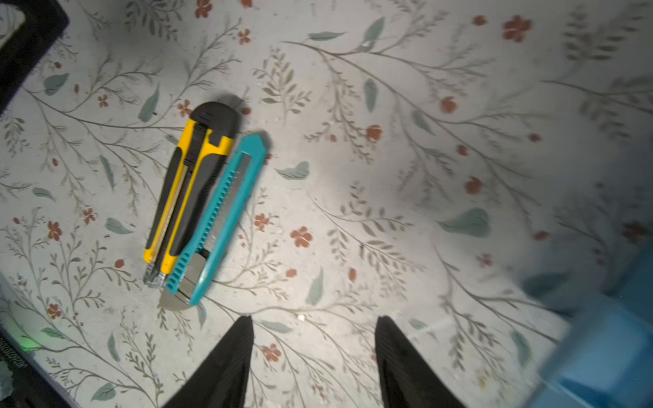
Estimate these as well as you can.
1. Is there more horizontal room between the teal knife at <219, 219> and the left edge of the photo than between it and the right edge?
No.
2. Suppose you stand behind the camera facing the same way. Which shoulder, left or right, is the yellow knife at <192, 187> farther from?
Right.
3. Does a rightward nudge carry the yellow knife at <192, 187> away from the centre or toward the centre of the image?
Toward the centre.
